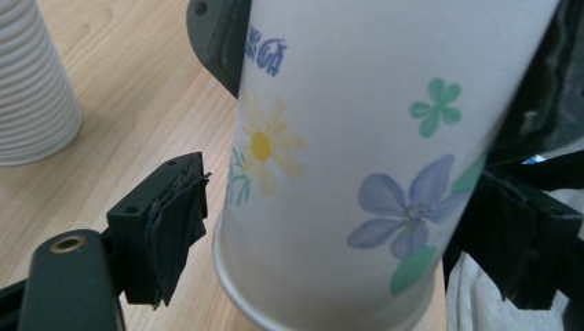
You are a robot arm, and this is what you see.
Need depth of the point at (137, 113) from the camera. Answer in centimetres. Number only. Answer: 23.2
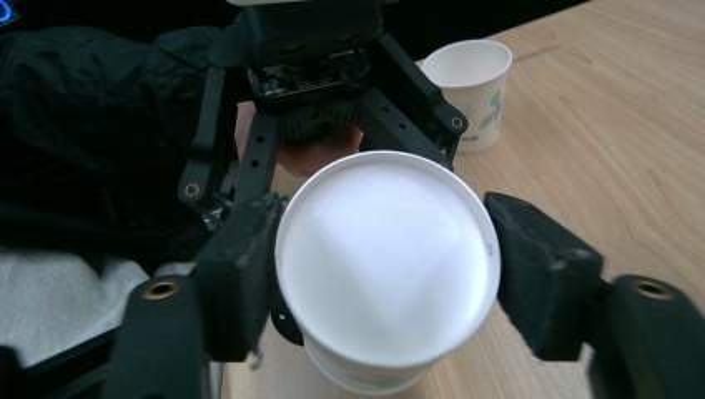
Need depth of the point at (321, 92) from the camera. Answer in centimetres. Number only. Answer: 14.6
